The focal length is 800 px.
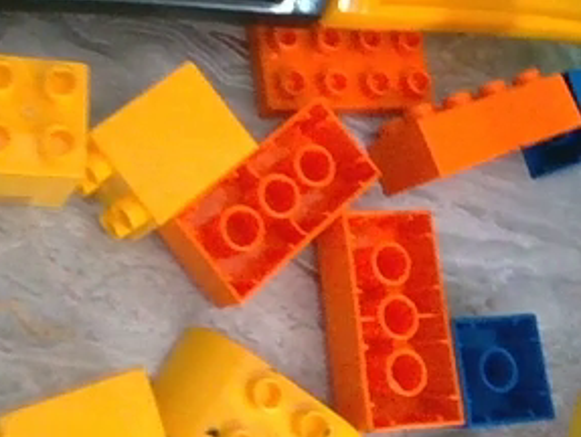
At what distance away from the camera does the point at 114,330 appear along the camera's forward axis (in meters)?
0.231

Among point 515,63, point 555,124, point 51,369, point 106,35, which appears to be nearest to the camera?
point 51,369

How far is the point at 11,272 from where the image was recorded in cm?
22.1

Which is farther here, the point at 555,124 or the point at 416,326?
the point at 555,124

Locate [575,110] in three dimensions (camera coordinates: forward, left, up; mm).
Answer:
(283, -95, 37)

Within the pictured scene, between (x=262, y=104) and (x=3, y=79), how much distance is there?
96 millimetres

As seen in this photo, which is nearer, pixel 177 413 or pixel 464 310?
pixel 177 413

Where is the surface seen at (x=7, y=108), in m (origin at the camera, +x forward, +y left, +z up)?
(0.190, 0.071, 0.027)

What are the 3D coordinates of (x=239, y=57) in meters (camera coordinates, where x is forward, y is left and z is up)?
(0.267, 0.017, 0.055)

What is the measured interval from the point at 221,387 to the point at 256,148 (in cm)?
6.7

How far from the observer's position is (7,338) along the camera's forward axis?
0.714 feet

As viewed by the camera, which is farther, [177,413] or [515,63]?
[515,63]

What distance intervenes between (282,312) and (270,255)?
0.023 m

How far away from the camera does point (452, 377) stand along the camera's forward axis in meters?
0.251

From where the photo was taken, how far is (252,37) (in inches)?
10.46

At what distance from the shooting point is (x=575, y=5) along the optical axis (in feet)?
0.936

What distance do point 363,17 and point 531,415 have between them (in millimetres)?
131

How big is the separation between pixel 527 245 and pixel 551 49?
8.3cm

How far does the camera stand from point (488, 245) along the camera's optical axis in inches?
11.65

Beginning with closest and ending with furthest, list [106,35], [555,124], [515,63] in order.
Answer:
1. [106,35]
2. [555,124]
3. [515,63]

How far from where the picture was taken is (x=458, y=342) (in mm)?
259

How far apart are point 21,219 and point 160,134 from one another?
50 millimetres

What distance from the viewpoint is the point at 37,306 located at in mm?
223
